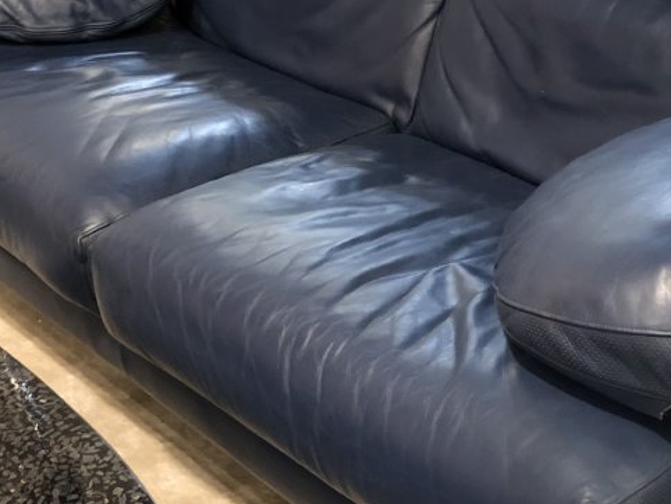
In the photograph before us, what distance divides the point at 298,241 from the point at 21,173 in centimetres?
51

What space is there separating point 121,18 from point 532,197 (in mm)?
1138

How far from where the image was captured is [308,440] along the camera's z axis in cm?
142

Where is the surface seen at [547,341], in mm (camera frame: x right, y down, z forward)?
(189, 80, 1205)

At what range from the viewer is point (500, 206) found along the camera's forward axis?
1698 mm

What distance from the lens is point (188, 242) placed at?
1.65 m

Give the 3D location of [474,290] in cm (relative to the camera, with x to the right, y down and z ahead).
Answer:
(15, 4, 147)

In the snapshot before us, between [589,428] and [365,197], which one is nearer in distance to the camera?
[589,428]

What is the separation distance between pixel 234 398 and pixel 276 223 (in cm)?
23

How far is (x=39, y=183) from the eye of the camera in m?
1.88

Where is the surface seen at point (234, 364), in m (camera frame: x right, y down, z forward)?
(-0.11, 0.12, 1.52)

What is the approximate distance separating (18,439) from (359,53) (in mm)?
987

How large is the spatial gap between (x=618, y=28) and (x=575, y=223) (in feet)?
1.87

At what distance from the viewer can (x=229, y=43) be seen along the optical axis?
235 centimetres

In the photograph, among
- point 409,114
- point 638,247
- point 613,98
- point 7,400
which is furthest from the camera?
point 409,114

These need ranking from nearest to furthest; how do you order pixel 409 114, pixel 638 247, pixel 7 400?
pixel 638 247 → pixel 7 400 → pixel 409 114

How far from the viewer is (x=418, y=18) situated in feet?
6.60

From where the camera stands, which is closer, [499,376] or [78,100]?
[499,376]

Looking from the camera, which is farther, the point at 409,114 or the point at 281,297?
the point at 409,114

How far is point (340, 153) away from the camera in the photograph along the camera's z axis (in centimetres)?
188

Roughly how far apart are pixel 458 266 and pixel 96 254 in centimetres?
49

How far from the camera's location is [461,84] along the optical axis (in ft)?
6.32

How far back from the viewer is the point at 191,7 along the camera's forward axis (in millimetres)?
2447
